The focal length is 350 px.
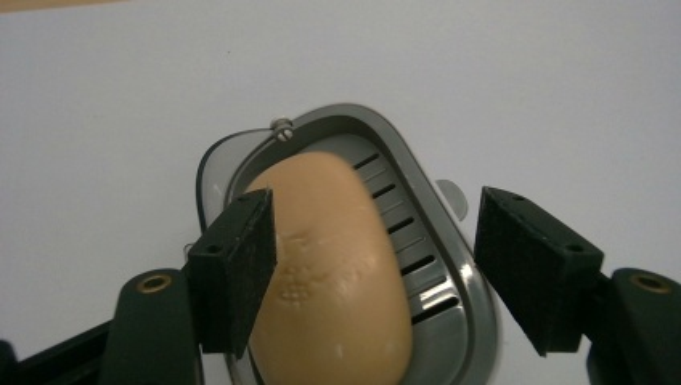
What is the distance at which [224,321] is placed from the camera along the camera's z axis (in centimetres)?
6.8

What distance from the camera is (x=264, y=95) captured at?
0.769 ft

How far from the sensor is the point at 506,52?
0.274 m

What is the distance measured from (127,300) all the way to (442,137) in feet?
0.649

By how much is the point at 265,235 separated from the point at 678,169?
0.265 metres

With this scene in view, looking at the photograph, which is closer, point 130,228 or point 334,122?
point 334,122

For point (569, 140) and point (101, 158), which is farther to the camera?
point (569, 140)

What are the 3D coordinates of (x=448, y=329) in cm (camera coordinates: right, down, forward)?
(3.5, 4.4, 11.3)

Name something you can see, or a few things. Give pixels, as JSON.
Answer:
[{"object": "soap", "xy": [334, 271]}]

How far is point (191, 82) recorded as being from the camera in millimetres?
238

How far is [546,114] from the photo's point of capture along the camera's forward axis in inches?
9.34

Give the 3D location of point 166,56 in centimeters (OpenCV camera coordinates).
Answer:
(-12.7, -9.9, 25.2)

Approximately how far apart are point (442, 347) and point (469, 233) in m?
0.088

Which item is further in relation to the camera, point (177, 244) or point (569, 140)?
point (569, 140)

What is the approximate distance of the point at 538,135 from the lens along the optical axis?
0.226 m

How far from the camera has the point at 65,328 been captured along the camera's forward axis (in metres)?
0.151

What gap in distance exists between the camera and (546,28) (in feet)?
0.971

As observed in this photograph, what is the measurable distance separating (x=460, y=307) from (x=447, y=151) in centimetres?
12.1
